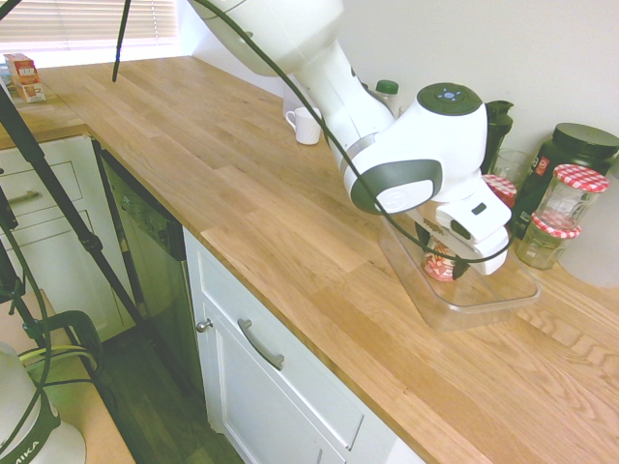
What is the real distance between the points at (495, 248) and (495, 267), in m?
0.038
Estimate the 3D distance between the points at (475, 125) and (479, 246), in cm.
16.5
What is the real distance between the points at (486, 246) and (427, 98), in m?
0.209
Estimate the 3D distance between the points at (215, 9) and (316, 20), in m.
0.072
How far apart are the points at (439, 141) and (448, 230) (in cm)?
18.3
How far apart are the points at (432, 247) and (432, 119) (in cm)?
33.6
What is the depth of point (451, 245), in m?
0.569
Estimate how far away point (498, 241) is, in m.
0.495
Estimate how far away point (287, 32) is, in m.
0.276
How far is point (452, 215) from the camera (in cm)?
48.9
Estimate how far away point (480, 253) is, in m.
0.501
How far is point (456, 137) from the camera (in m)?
0.408
